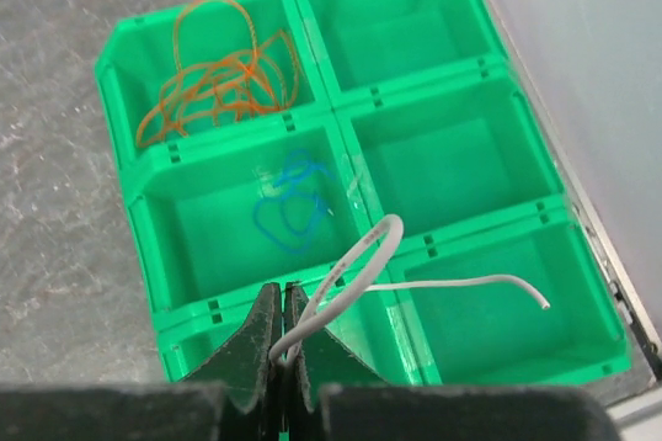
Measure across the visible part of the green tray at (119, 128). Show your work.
True span ~ 34.8 cm
Opposite edges: (139, 257), (550, 154)
Apparent span = sqrt((550 - 139)**2 + (257 - 154)**2) = 424 px
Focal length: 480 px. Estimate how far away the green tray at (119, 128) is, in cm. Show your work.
Depth = focal length * true span / apparent span = 480 * 34.8 / 424 = 39.4 cm
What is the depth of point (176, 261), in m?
0.402
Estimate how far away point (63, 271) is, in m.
0.417
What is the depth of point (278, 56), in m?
0.453
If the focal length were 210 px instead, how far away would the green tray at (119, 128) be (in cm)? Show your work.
Depth = focal length * true span / apparent span = 210 * 34.8 / 424 = 17.2 cm
